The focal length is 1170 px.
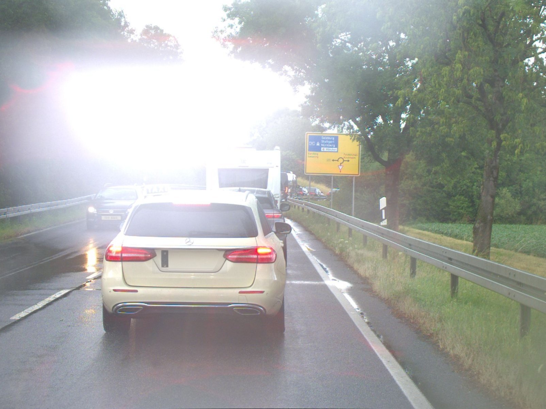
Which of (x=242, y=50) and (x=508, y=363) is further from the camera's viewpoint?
(x=242, y=50)

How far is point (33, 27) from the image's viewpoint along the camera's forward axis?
36199mm

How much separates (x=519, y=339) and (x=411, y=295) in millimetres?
4305

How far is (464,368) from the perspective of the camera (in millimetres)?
9919

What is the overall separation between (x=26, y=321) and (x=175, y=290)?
3.21 metres

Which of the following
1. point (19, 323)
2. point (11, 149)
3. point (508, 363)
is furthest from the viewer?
point (11, 149)

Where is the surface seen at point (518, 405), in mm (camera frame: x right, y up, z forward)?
(1740, -1415, 8304)

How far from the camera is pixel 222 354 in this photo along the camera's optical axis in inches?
422

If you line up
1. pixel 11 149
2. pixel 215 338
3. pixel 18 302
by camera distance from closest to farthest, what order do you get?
pixel 215 338
pixel 18 302
pixel 11 149

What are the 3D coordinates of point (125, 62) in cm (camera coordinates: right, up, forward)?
(-764, 729, 6025)

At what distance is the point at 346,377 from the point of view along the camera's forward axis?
941cm

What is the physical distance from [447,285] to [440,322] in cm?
479

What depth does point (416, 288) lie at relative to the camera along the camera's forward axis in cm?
1629

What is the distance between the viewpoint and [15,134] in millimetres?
45760

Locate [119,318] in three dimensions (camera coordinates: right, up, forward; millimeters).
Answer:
(-1432, -1056, 10882)

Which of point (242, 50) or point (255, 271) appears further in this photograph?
point (242, 50)

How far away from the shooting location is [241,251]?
35.6ft

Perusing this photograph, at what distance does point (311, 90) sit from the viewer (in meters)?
43.9

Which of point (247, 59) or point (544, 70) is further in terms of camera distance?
point (247, 59)

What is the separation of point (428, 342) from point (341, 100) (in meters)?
32.1

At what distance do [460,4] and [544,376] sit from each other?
17.7 m

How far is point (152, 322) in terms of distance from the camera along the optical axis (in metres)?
10.9

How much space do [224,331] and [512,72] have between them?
18.2 m
